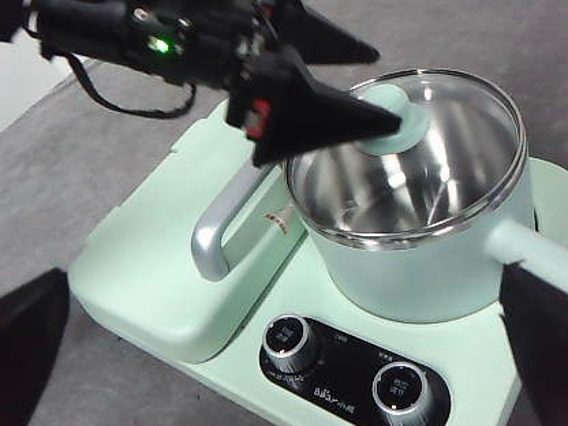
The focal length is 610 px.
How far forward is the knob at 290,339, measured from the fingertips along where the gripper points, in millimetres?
226 mm along the approach axis.
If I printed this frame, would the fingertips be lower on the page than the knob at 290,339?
No.
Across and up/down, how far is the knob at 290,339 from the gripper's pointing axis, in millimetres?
Shift 4 mm to the right and 198 mm down.
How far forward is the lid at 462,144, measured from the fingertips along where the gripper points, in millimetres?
261 mm along the approach axis.
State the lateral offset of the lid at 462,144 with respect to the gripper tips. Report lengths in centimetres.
It's 11.3 cm to the right.
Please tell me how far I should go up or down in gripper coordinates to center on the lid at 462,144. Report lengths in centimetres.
The TCP, moving up or down in the end effector's frame to center on the lid at 462,144, needs to go 7.3 cm down.
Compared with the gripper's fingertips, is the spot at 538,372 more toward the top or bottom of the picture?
The spot at 538,372 is closer to the bottom edge than the gripper's fingertips.
